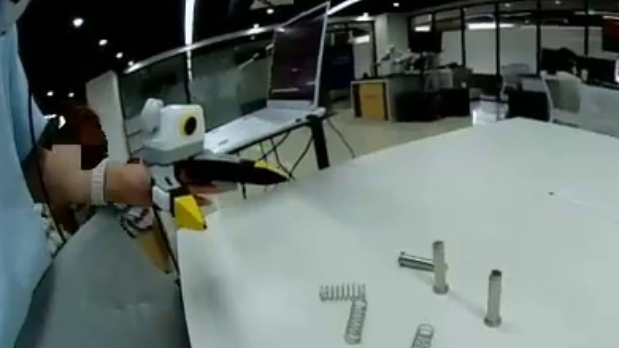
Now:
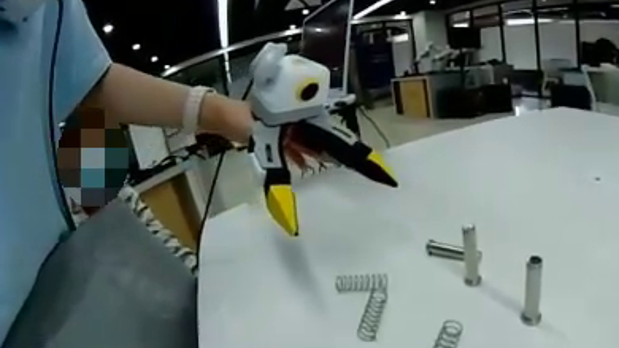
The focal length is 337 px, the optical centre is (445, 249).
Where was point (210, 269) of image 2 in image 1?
[192, 279]
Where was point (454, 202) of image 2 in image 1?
[420, 215]
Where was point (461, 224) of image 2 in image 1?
[431, 239]
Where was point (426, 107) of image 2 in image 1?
[384, 110]
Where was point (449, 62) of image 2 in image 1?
[409, 66]
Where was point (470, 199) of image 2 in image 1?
[435, 212]
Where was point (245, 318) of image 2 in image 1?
[234, 326]
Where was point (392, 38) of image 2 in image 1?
[354, 40]
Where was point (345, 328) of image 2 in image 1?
[331, 332]
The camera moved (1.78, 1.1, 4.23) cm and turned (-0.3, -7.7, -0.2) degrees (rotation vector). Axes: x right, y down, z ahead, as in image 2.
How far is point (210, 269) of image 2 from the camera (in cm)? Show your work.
Match in image 1: (192, 279)
Lens distortion: too large to triangulate
Estimated depth ≈ 39.3 cm
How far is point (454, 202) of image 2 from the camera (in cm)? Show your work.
Match in image 1: (420, 215)
Lens distortion: small
Without the rotation = (420, 215) rotated by (0.3, 7.7, 0.2) degrees = (465, 213)
Disparity in x = 465 - 454 = 11 px
Pixels from centre = 465 - 445 = 20 px
Depth = (focal length × move right - pixels from centre × move ahead) / disparity = (337 × 1.78 - 20 × 4.23) / 11 = (599.86 - 84.6) / 11 = 515.26 / 11 = 46.8 cm
